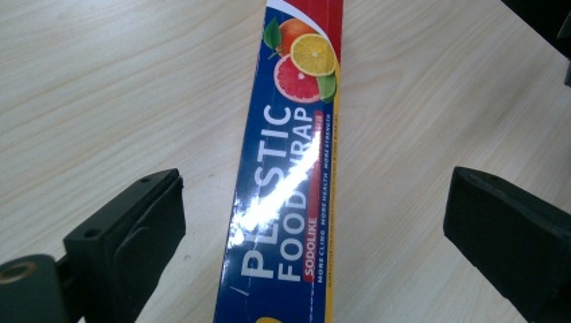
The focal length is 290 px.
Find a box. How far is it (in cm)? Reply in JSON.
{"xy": [276, 277], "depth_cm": 12.2}
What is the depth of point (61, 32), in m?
0.199
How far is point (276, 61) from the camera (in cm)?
16.4
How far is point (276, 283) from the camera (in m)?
0.122
